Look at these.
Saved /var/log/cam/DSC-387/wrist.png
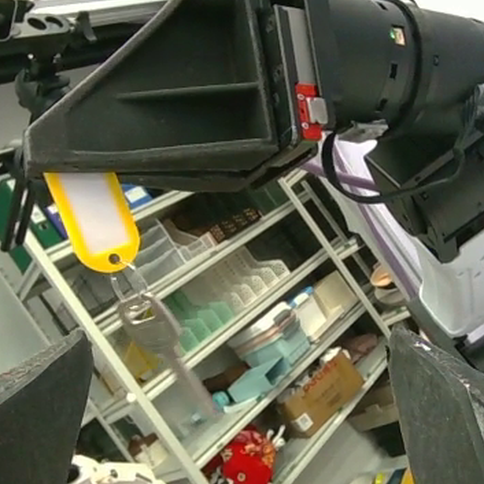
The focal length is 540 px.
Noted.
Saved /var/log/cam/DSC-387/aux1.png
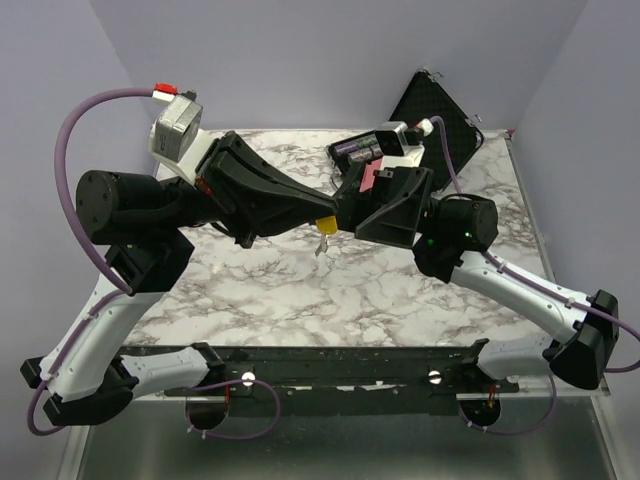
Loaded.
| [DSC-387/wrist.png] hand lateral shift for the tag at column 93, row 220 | left: 5 centimetres |
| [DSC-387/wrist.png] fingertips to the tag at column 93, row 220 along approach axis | 4 centimetres |
